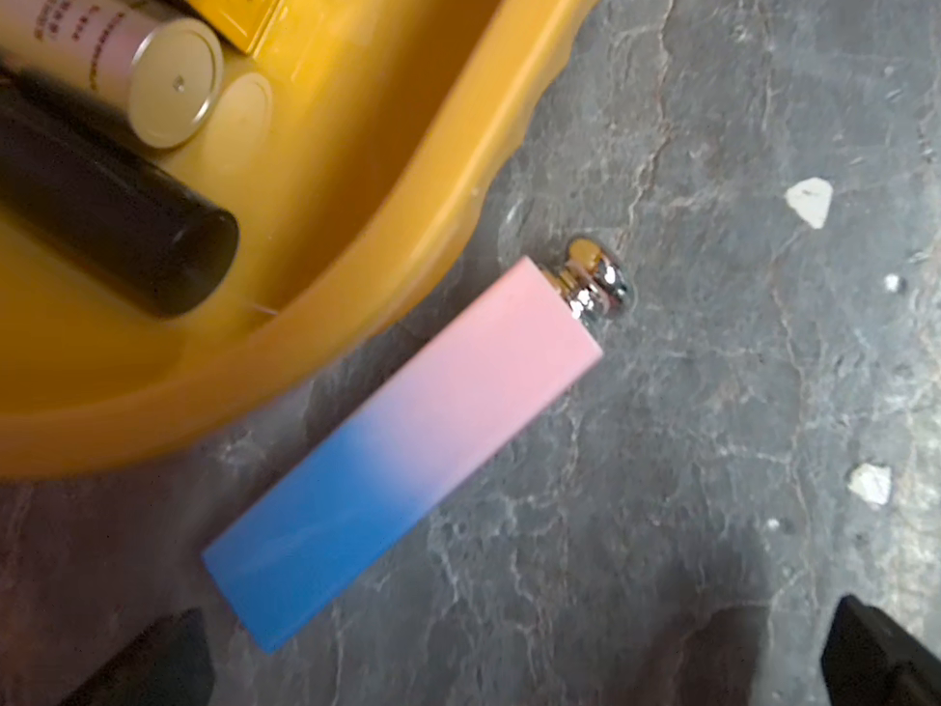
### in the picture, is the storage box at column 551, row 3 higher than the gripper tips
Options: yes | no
yes

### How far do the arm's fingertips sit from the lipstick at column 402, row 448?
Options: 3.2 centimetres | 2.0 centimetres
3.2 centimetres

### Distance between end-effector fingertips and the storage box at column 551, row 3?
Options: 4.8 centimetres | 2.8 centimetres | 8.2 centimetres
8.2 centimetres

